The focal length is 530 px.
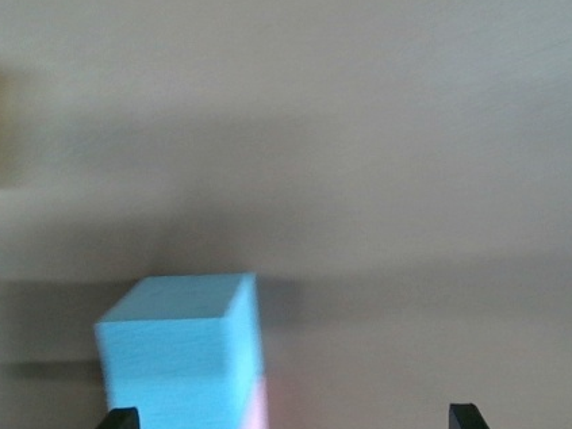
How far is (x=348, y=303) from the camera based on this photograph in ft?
0.940

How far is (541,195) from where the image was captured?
26.4 centimetres

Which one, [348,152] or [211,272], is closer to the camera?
[348,152]

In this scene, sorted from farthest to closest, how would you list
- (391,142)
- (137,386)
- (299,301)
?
(299,301)
(391,142)
(137,386)

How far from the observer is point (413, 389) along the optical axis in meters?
0.294

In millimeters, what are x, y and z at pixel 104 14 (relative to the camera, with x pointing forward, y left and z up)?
(268, 89, 99)

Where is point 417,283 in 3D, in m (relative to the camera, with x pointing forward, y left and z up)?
(0.280, -0.072, -0.038)

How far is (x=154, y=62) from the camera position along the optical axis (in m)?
0.270

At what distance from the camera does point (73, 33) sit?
0.271 m

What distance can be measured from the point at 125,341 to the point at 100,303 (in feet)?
0.240

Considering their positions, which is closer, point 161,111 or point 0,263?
point 161,111

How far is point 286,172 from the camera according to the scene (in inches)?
10.84

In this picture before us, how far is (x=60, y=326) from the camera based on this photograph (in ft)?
1.003

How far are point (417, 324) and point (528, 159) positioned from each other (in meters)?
0.107

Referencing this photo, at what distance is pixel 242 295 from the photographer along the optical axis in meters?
0.266

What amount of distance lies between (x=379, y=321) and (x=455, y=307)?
4.2 centimetres

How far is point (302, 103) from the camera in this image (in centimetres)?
26.7

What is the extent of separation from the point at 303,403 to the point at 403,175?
0.144m

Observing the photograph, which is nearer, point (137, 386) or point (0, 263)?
point (137, 386)

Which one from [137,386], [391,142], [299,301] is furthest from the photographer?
[299,301]

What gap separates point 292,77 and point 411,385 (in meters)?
0.182

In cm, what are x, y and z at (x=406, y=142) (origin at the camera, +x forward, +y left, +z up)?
(26.6, -6.2, 3.7)

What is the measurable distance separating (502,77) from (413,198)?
0.245 feet
